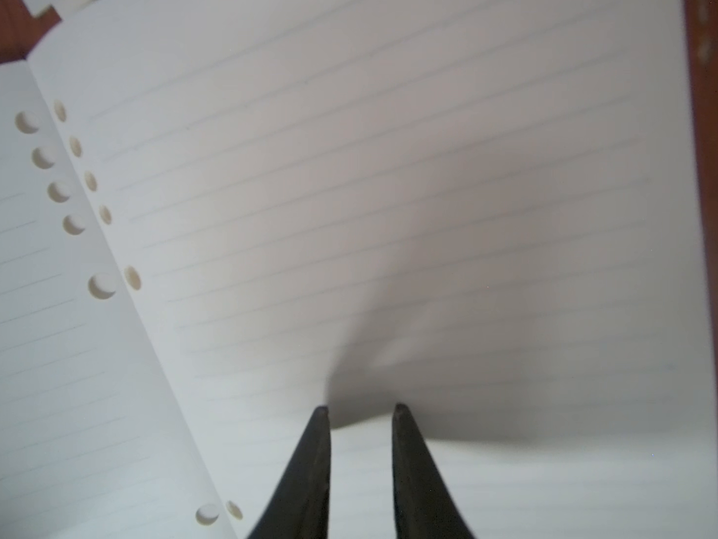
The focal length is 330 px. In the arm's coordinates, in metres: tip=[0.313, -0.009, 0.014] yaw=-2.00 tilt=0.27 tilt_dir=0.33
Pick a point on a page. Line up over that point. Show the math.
Page: at (50, 441)
Going straight down, the gripper lands at: (372, 417)
Gap right in the image ≈ -0.125 m
Gap up in the image ≈ -0.030 m
Image right, in the arm's axes = (cos(yaw), sin(yaw)) = (cos(-2.00), sin(-2.00)) = (-0.416, -0.909)
Image up, in the arm's axes = (-sin(yaw), cos(yaw)) = (0.909, -0.416)
Move = gap right × image right + gap up × image up = -0.125 × (-0.416, -0.909) + (-0.030) × (0.909, -0.416) = (0.025, 0.126) m
Target = tip + move = (0.313, -0.009) + (0.025, 0.126) = (0.338, 0.117) m
Distance to move = √(0.025² + 0.126²) = 0.128 m
Lined up before the move (within 0.02 m)? 0.128 ≥ 0.02, so no
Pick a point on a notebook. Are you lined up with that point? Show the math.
Notebook: at (332, 177)
Going straight down, the gripper lands at: (372, 417)
Gap right in the image ≈ -0.011 m
Gap up in the image ≈ 0.067 m
Image right, in the arm's axes = (cos(yaw), sin(yaw)) = (cos(-2.00), sin(-2.00)) = (-0.416, -0.909)
Image up, in the arm's axes = (-sin(yaw), cos(yaw)) = (0.909, -0.416)
Move = gap right × image right + gap up × image up = -0.011 × (-0.416, -0.909) + 0.067 × (0.909, -0.416) = (0.065, -0.018) m
Target = tip + move = (0.313, -0.009) + (0.065, -0.018) = (0.378, -0.027) m
Distance to move = √(0.065² + (-0.018)²) = 0.067 m
Lined up (within 0.02 m)? 0.067 ≥ 0.02, so no
